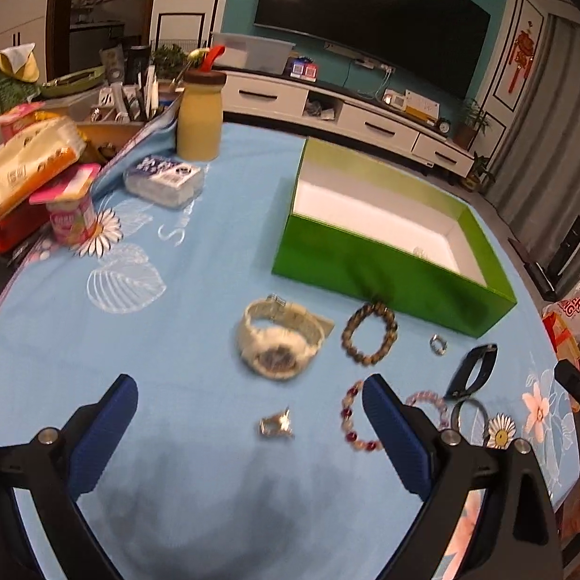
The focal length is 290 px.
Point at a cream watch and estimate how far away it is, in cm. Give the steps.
Pixel: (278, 352)
Edges: (241, 320), (313, 356)
Span in the image = sqrt((313 - 241)^2 + (356 - 320)^2) = 80 px
Physical span ≈ 5.7 cm
Depth = focal length * physical span / span in the image = 290 * 5.7 / 80 = 20.7 cm
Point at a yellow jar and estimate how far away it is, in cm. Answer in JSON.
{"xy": [200, 116], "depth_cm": 35.3}
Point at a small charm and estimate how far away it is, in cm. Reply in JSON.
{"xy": [273, 427], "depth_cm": 18.3}
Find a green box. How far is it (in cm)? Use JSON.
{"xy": [352, 216], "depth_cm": 37.1}
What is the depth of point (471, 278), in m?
0.314
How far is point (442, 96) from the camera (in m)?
1.493
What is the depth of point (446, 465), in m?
0.052
